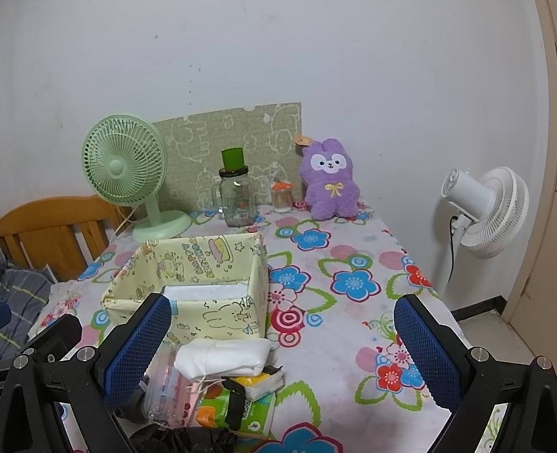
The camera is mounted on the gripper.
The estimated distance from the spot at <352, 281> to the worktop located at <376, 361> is 16.5 cm.
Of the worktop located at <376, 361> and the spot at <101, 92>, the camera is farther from the spot at <101, 92>.
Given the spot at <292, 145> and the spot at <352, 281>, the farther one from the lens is the spot at <292, 145>.
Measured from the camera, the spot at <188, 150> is 72.1 cm away.
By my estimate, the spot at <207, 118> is 68.3 cm from the camera.
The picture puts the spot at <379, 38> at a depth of 58.4 cm.
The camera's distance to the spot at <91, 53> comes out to 55.3 cm.
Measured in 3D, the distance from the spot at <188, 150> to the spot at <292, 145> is 29.9 cm.
